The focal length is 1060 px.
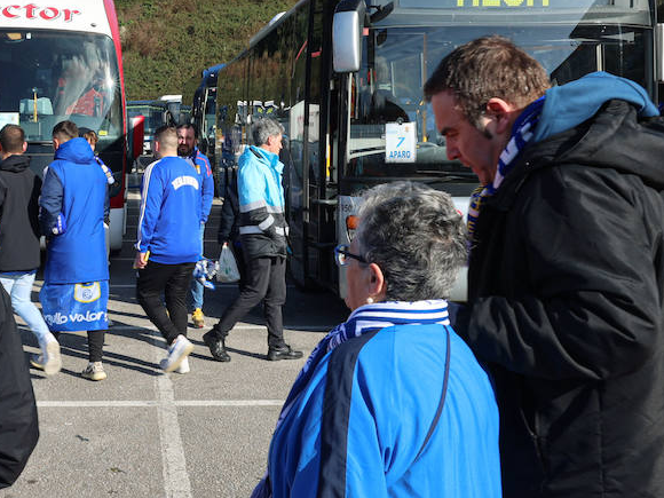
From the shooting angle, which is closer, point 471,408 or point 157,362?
point 471,408

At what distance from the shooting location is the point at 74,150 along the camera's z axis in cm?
736

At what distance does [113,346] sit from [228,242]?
1344 mm

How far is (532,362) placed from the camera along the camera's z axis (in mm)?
2285

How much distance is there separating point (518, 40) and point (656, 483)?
6.80m

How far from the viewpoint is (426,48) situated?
889 cm

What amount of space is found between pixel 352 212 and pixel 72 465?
11.5 feet

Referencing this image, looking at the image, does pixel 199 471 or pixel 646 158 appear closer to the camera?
pixel 646 158

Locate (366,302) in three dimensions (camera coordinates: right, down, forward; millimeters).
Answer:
(67, 109, 2188)

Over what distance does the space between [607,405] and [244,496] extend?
3.20 metres

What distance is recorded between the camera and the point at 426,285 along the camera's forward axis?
84.8 inches

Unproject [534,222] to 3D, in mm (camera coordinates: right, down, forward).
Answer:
(415, -56, 2296)

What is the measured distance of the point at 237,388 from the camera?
746 centimetres

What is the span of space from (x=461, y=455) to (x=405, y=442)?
15 cm

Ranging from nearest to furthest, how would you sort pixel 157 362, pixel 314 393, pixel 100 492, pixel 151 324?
pixel 314 393
pixel 100 492
pixel 157 362
pixel 151 324

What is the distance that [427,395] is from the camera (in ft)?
6.73

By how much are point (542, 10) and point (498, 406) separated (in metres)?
7.10

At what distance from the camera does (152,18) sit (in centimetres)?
6737

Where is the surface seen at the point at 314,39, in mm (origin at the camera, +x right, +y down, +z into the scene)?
(-186, -2075, 10560)

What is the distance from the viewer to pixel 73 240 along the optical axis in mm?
7318

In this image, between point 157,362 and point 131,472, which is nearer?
point 131,472

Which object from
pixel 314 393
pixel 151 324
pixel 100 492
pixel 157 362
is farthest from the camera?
pixel 151 324

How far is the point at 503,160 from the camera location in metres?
2.47
